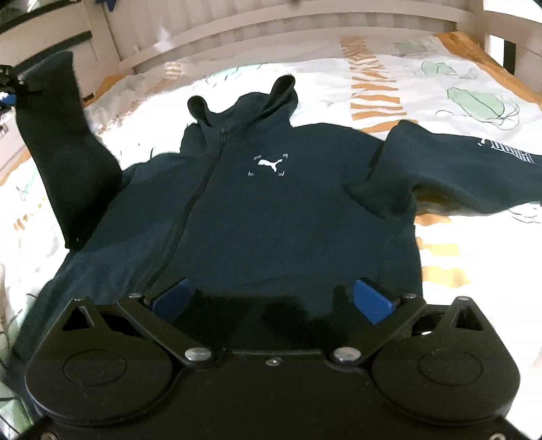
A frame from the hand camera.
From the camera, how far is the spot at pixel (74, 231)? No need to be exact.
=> 11 inches.
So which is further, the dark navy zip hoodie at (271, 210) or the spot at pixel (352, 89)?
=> The spot at pixel (352, 89).
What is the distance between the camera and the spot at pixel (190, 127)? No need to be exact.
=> 16 inches.
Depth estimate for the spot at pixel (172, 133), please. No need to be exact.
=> 20 inches.
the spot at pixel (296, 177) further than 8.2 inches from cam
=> Yes.
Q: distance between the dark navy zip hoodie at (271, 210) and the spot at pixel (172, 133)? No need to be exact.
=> 15 inches.
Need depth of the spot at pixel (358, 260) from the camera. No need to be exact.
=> 7 inches.
